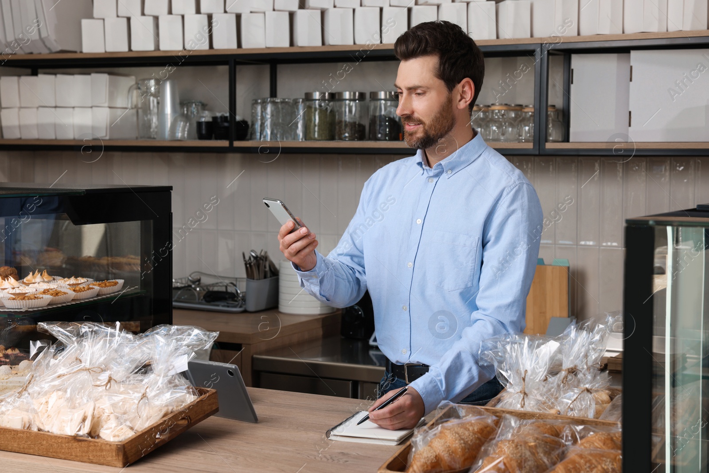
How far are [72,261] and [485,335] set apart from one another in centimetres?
95

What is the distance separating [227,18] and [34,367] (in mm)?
1997

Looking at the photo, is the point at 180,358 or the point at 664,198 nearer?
the point at 180,358

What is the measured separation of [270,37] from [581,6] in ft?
3.96

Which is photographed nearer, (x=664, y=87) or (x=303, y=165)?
(x=664, y=87)

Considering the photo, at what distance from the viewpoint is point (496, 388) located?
1.72m

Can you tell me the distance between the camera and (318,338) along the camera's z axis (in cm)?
298

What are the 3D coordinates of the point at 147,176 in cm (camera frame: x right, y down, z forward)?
(-101, -29, 355)

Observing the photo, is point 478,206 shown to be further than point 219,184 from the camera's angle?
No

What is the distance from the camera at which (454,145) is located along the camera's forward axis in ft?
5.74

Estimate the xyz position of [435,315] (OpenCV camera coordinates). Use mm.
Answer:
(189, 185, 1704)

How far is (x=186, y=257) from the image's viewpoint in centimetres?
350

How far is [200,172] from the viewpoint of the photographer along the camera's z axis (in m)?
3.45

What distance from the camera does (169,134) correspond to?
3168mm

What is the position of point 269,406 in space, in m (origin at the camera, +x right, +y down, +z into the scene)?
(-0.18, 0.36, 1.56)

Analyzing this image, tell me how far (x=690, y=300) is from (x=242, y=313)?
2369mm

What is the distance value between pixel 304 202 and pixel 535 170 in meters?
1.03

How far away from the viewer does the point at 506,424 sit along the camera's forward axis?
43.4 inches

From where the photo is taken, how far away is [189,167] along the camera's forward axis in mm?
3469

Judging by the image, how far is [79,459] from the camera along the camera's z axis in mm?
1212

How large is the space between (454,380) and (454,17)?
1617mm

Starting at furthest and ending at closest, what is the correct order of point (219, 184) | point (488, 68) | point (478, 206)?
point (219, 184) → point (488, 68) → point (478, 206)

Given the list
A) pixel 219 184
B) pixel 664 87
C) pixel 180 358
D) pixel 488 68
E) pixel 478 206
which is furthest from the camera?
pixel 219 184
